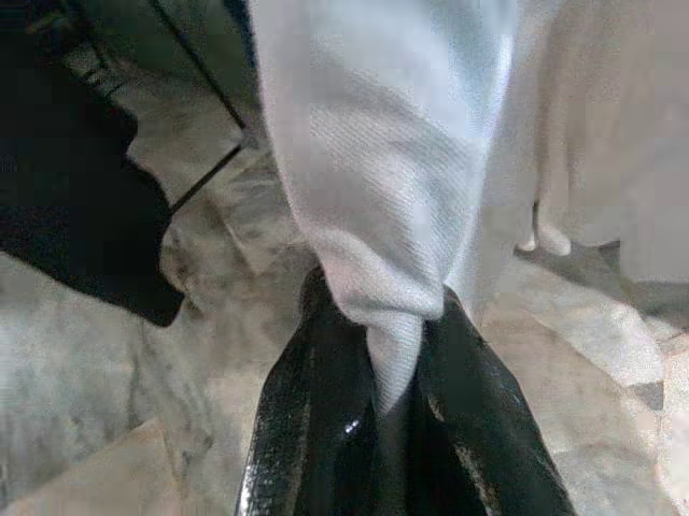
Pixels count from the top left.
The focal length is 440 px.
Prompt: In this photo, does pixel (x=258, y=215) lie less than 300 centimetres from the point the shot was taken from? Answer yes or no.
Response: yes

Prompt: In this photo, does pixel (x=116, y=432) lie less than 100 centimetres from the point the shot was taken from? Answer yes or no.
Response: yes

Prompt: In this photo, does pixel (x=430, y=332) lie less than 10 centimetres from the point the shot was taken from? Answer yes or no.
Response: yes

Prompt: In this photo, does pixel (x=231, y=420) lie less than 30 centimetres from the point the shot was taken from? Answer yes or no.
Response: no

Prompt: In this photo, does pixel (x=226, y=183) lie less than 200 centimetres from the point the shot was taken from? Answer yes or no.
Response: yes

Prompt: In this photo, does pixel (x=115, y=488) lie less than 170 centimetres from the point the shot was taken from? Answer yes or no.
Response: yes

